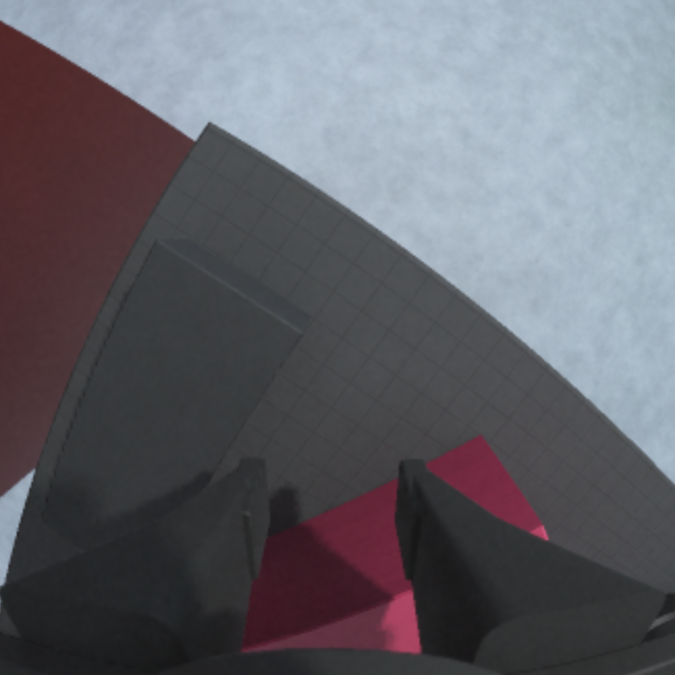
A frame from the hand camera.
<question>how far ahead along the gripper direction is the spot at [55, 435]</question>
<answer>59 millimetres</answer>
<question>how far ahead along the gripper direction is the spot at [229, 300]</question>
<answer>27 millimetres</answer>
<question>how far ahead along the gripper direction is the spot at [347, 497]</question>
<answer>56 millimetres</answer>
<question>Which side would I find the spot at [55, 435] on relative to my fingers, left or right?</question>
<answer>left</answer>
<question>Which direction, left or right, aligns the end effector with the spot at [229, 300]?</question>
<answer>left</answer>
